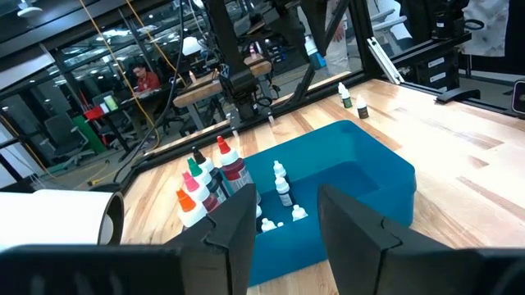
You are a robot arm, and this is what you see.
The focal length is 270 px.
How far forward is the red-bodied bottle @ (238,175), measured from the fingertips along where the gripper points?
0.255 metres
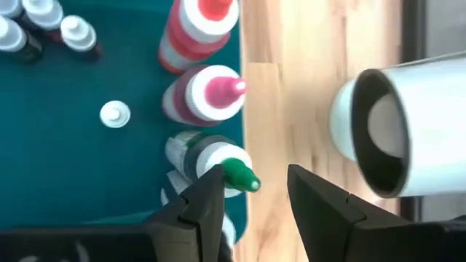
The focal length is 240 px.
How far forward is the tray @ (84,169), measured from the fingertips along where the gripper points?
0.066 metres
